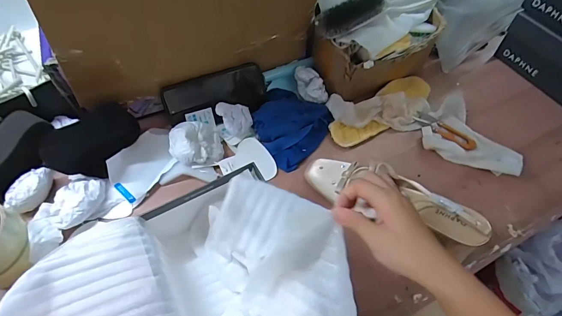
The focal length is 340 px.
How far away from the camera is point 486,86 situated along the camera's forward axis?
0.608 m

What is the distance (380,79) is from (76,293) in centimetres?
52.4

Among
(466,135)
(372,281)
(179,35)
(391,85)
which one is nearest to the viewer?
(372,281)

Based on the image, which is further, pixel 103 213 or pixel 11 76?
pixel 11 76

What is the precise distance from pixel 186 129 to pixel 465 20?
0.513 m

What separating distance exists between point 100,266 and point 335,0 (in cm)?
46.3

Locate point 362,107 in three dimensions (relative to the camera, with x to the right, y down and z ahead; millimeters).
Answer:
(133, -83, 556)

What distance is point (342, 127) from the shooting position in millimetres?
562

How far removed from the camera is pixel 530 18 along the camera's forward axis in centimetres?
58.3

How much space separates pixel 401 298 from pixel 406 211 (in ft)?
0.581

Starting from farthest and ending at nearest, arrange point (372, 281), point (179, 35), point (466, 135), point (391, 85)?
point (391, 85) → point (466, 135) → point (179, 35) → point (372, 281)

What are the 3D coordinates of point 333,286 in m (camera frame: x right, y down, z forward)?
(0.051, 0.125, 0.330)

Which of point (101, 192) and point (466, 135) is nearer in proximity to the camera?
point (101, 192)

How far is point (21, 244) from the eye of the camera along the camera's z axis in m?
0.423

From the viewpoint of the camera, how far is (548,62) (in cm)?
59.2

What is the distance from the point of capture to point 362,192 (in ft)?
1.109

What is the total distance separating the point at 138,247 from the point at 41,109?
0.310 m

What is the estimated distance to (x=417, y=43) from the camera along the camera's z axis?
53.8cm

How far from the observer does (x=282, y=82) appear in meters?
0.620

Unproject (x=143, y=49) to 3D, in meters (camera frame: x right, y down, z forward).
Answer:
(-0.196, -0.154, 0.485)

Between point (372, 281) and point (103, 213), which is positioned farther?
point (103, 213)

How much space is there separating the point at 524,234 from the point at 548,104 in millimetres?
258

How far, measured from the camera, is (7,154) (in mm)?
482
